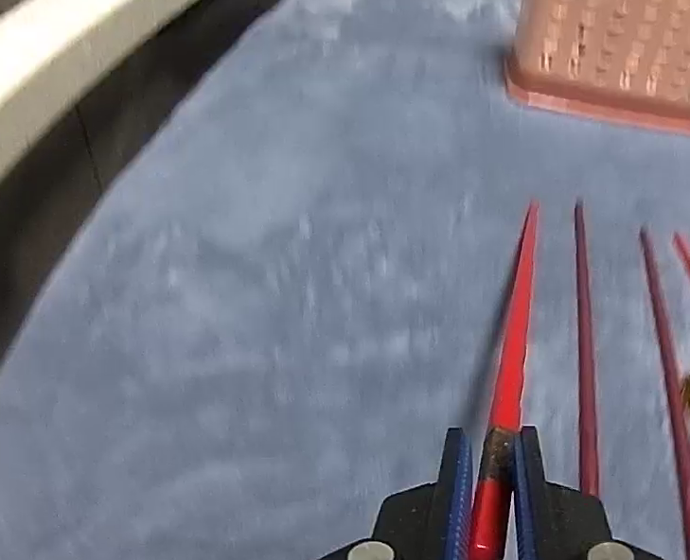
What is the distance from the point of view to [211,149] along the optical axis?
345 millimetres

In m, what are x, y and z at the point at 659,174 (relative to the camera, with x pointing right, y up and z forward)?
(0.197, 0.070, 0.329)

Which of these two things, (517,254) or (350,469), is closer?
(350,469)

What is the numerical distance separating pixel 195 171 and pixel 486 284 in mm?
180

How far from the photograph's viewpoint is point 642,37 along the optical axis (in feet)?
1.04

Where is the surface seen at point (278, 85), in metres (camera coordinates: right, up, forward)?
(-0.050, 0.133, 0.390)

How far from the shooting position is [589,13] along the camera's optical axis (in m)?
0.32

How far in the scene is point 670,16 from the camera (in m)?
0.30

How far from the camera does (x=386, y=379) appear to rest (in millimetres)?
240

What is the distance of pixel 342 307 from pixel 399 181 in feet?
0.31

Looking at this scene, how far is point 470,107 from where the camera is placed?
1.222 feet

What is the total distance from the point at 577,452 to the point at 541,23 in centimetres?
26.9

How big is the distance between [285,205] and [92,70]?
18.3cm

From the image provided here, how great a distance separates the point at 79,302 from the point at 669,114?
1.295 feet

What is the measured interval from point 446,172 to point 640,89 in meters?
0.16

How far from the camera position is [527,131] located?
0.35 m

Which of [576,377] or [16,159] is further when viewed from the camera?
[16,159]

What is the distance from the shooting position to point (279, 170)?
0.33 metres

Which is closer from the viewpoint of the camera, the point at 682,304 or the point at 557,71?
the point at 682,304

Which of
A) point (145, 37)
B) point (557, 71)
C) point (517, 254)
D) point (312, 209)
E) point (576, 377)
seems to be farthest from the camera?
point (145, 37)

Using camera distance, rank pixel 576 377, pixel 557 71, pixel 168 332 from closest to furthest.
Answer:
1. pixel 576 377
2. pixel 168 332
3. pixel 557 71

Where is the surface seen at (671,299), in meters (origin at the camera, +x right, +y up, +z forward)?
(0.164, -0.010, 0.262)

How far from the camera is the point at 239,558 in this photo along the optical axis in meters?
0.19
